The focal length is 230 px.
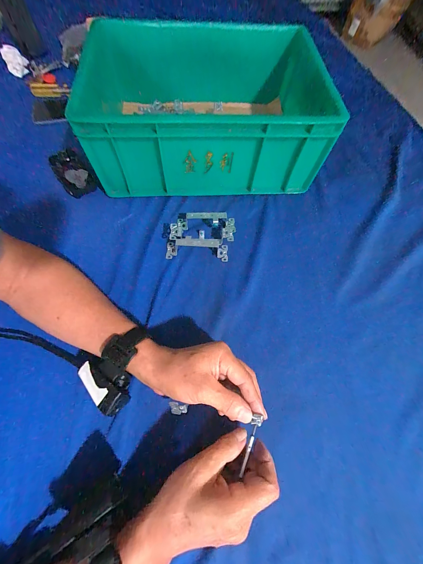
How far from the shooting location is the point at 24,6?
0.577 meters

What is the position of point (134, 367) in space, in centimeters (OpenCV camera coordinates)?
(-9.0, 10.0, 27.1)

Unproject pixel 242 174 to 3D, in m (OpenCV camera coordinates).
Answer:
(0.057, -0.196, 0.423)

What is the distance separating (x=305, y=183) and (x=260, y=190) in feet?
0.283

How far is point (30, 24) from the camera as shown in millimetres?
604

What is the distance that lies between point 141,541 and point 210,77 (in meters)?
0.868

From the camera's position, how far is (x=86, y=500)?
0.261 meters

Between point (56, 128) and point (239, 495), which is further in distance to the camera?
point (56, 128)

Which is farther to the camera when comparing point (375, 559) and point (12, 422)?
point (12, 422)

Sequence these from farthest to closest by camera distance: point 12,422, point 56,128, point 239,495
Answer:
point 56,128
point 12,422
point 239,495

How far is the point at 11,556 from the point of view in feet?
0.782

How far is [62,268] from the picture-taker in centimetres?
31.6

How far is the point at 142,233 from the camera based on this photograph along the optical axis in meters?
0.424

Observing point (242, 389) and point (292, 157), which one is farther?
point (292, 157)

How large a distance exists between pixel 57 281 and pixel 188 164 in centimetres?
27.4

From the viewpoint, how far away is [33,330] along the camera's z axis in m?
0.311

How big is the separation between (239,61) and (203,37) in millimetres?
134

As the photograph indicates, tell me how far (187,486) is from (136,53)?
2.517 ft

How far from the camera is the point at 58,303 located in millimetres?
289

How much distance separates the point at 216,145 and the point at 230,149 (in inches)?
0.97

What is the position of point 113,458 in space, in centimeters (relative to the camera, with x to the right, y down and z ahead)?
(-11.8, 21.2, 27.9)

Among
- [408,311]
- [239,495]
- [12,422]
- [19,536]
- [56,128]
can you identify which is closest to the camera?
[239,495]

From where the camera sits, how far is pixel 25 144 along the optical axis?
52.9cm
